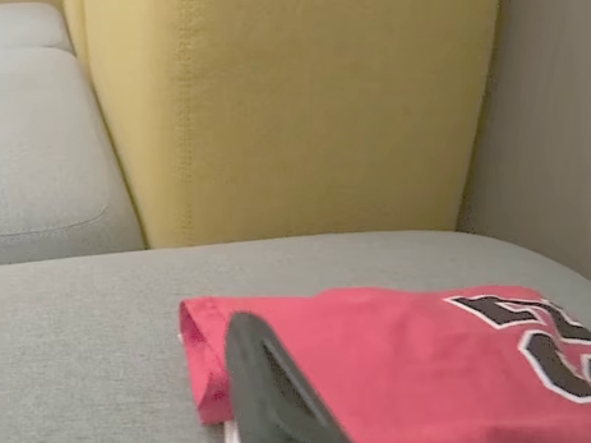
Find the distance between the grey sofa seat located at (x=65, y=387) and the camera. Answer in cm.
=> 31.8
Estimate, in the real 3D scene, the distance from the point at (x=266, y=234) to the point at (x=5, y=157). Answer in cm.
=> 34.5
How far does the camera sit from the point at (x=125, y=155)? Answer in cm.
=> 81.4
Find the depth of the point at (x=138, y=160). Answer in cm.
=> 71.4
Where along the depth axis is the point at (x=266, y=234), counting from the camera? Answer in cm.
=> 64.8
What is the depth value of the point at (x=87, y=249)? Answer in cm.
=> 64.6
